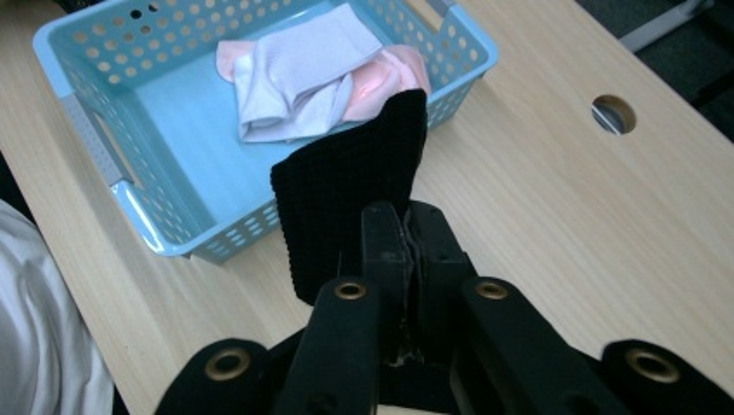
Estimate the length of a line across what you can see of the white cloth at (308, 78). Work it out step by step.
Real size ≈ 13.6 cm
Opposite edges: (240, 106), (378, 50)
Size in the image = √((378 − 240)² + (106 − 50)²) = 149 px
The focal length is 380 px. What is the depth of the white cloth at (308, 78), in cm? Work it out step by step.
Distance = focal length × real size / size in the image = 380 × 13.6 / 149 = 34.7 cm
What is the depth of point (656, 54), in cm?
126.6
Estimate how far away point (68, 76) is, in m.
0.264
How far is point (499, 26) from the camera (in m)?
0.421
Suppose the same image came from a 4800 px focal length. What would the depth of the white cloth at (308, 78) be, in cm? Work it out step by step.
Distance = focal length × real size / size in the image = 4800 × 13.6 / 149 = 438.1 cm
